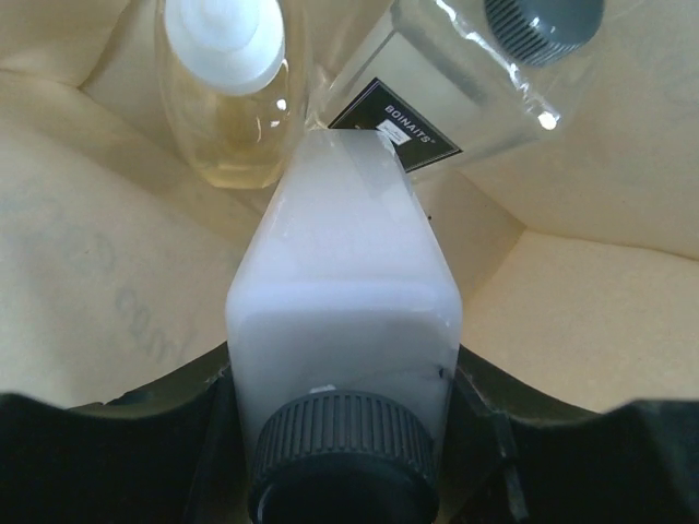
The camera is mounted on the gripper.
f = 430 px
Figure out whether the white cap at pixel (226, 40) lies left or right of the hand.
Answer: left
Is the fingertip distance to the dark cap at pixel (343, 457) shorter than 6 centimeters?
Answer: Nope
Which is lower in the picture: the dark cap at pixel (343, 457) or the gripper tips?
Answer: The dark cap at pixel (343, 457)
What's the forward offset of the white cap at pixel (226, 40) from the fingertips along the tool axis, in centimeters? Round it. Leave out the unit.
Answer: 3
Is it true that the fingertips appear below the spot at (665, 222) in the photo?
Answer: Yep
